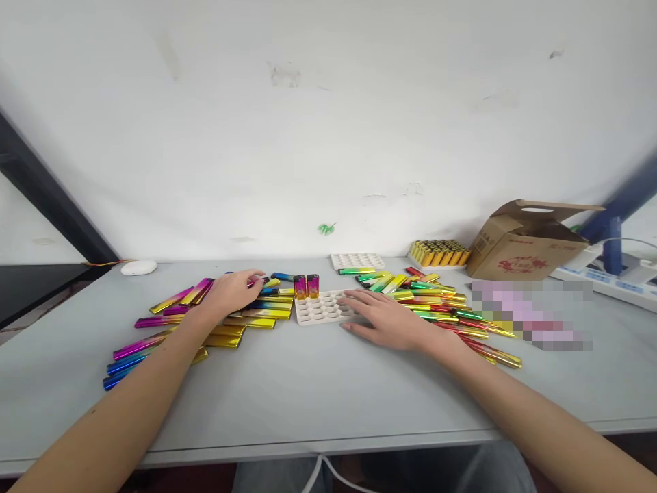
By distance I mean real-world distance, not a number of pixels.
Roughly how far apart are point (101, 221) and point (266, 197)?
35.7 cm

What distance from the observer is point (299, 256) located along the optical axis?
550mm

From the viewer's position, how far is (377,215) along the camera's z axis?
0.494 meters

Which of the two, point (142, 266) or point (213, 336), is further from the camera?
point (142, 266)

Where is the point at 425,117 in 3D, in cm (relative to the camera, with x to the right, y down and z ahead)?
(15.8, -28.3, 36.7)

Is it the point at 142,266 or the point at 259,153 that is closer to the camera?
the point at 259,153

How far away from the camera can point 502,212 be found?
17.82 inches

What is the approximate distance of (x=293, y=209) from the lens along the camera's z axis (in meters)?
0.464

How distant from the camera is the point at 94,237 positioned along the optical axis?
460 millimetres

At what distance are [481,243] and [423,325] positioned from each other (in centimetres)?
32.3

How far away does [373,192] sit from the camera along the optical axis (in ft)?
1.487

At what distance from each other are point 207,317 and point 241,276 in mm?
94

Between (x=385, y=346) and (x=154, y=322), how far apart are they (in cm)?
35.8

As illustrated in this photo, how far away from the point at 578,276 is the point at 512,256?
19.1 centimetres

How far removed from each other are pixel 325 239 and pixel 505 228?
0.357 m

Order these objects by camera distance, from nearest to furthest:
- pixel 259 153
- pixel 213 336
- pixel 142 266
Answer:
pixel 213 336, pixel 259 153, pixel 142 266

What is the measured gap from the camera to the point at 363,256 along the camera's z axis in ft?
1.793

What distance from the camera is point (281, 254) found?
54.1 centimetres

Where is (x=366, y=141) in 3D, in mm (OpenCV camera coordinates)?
(67, -246, 390)

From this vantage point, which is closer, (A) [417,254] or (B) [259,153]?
(B) [259,153]

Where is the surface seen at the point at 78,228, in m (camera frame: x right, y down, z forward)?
(-0.535, -0.052, 0.445)

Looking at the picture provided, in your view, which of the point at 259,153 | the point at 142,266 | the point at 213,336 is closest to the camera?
the point at 213,336

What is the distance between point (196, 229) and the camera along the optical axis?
466 millimetres
